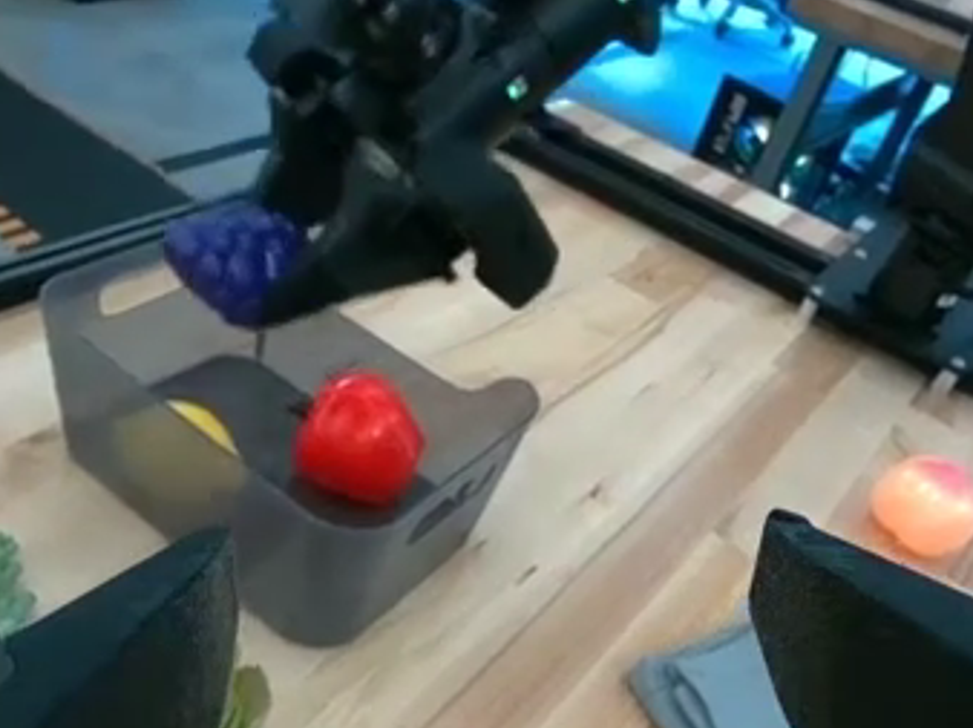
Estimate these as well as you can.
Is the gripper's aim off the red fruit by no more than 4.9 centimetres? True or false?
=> False.
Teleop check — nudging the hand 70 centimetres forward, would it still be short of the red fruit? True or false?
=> False.
